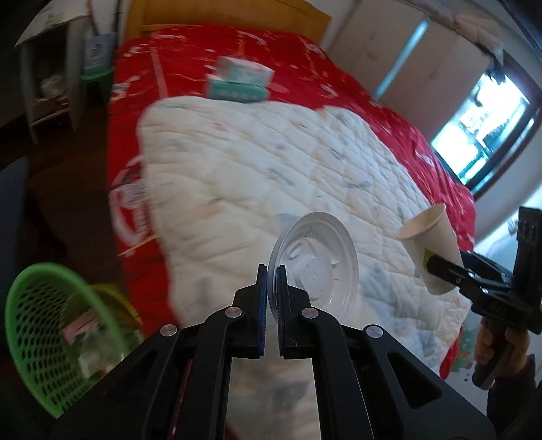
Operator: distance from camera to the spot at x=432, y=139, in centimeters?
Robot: Approx. 137.3 centimeters.
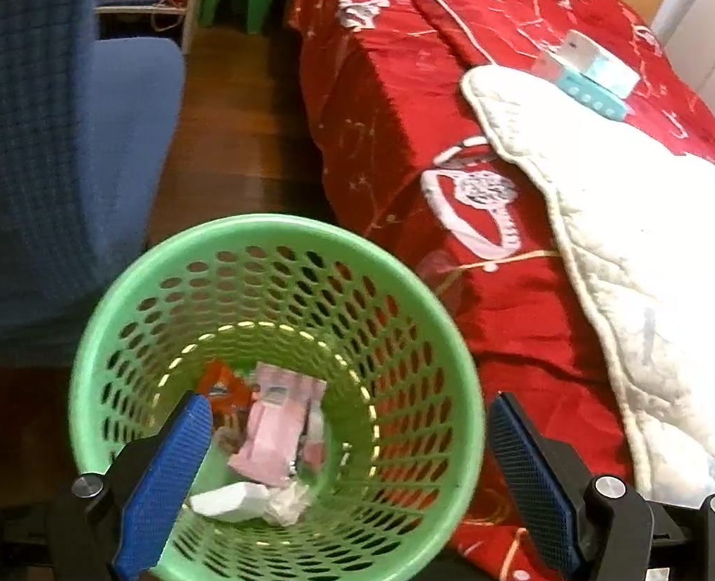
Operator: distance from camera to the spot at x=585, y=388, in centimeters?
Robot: Approx. 29.9 centimeters.
